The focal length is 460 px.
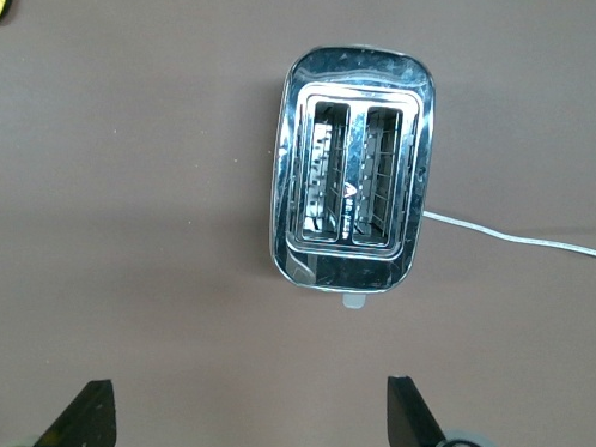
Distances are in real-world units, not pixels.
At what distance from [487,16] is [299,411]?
0.619m

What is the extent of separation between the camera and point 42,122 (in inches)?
24.76

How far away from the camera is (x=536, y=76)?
63.3 cm

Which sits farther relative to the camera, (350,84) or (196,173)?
(196,173)

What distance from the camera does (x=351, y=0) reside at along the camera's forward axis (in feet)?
2.016

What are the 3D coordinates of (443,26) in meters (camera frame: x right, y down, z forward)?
(0.195, -0.264, 0.622)

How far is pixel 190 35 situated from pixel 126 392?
52.8 cm

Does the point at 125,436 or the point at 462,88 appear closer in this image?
the point at 462,88

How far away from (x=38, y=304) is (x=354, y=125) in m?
0.532

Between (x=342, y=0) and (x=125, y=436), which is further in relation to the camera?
(x=125, y=436)

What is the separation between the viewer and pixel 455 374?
0.694 meters

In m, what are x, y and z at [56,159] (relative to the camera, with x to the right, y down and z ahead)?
(-0.340, -0.089, 0.636)

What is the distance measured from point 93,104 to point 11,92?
0.117 m

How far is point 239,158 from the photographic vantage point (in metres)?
0.642

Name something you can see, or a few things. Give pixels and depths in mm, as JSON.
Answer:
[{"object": "toaster", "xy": [353, 174], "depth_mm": 468}]

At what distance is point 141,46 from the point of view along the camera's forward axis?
2.027ft

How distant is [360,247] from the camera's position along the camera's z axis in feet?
1.574

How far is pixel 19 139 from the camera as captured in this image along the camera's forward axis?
0.632 metres
